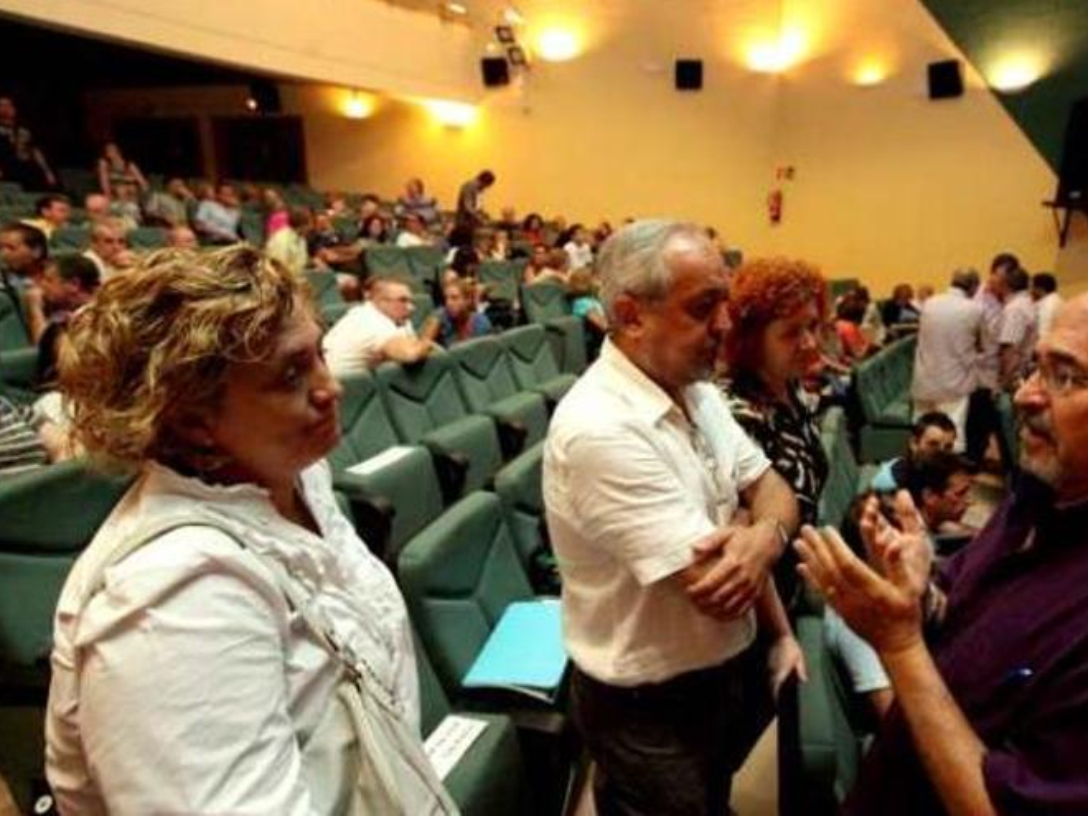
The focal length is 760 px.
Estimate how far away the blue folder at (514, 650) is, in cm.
177.1
